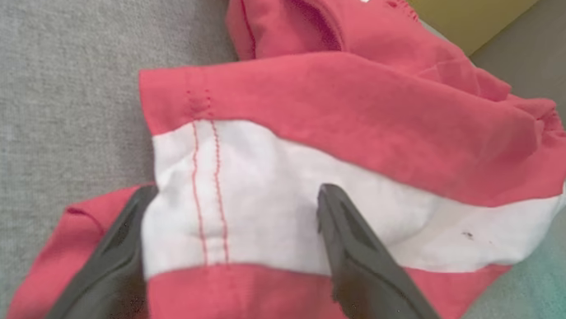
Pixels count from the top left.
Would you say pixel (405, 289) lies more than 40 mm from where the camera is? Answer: yes
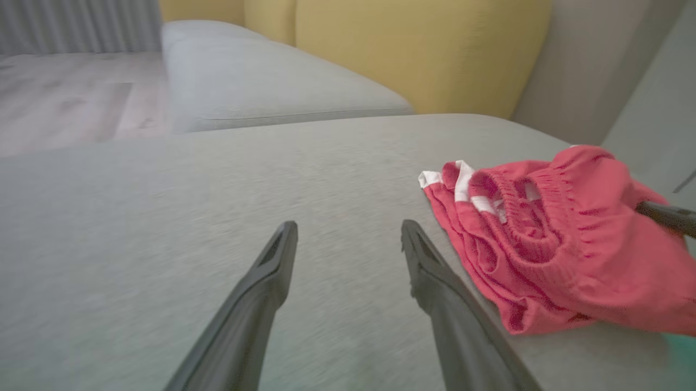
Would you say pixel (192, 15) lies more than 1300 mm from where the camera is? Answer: yes
